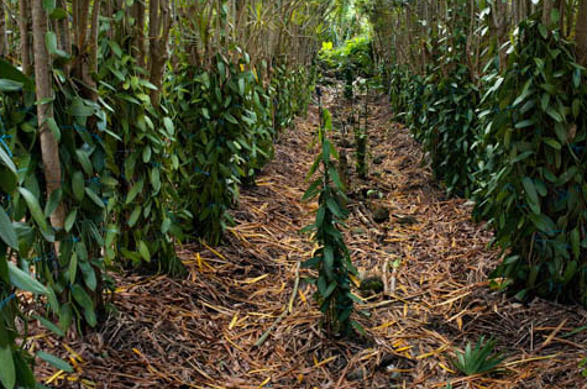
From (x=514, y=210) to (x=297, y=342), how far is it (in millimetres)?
1064

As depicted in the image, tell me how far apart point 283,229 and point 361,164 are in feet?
4.35

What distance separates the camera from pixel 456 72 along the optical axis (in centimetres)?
407

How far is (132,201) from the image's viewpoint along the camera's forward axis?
2312mm

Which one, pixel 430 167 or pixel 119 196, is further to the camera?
pixel 430 167

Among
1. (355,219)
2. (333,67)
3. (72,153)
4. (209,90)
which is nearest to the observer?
(72,153)

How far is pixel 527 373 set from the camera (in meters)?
1.89

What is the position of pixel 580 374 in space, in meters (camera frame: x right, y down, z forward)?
(0.95, 0.60, 1.79)

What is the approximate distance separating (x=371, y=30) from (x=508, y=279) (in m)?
9.90

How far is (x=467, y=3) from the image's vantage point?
13.2 ft

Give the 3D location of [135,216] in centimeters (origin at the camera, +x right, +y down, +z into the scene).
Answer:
(-65, 9, 227)

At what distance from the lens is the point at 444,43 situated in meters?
4.35

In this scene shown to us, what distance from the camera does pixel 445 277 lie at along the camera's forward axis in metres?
2.82

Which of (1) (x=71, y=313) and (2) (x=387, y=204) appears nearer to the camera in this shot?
(1) (x=71, y=313)

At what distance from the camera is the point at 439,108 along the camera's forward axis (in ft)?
14.2

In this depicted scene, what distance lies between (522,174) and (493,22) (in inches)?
38.3

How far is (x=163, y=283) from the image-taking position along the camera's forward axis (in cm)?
246

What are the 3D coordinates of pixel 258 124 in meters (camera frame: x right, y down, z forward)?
(-0.26, -0.52, 4.11)

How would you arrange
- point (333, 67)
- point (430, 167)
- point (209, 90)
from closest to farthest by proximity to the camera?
point (209, 90) → point (430, 167) → point (333, 67)

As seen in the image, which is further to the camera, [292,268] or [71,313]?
[292,268]

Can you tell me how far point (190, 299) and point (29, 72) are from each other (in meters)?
1.18

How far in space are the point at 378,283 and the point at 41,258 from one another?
5.18ft

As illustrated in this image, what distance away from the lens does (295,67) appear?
7.73 metres
